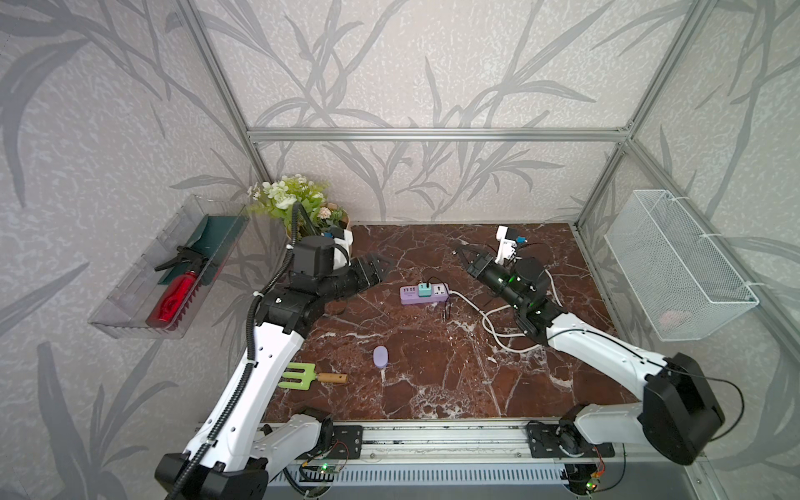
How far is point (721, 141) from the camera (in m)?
0.693
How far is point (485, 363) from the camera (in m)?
0.882
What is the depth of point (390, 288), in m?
1.037
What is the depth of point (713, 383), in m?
0.715
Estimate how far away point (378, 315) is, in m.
0.980
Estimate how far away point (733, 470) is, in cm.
67.0
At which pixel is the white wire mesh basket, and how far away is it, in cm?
(692, 292), 62.1 cm
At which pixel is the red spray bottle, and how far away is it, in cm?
(177, 300), 60.0 cm
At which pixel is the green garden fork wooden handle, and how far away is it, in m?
(322, 377), 0.835 m
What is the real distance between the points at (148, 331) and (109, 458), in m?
0.255
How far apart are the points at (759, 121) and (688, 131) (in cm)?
16.6
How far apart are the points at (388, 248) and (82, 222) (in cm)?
78.2
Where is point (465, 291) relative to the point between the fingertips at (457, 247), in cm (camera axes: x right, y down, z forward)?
6.0, 14.7, 27.8
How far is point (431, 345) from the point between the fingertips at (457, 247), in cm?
33.7
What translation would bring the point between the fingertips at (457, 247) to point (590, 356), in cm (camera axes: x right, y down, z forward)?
19.8, 18.9, -23.2
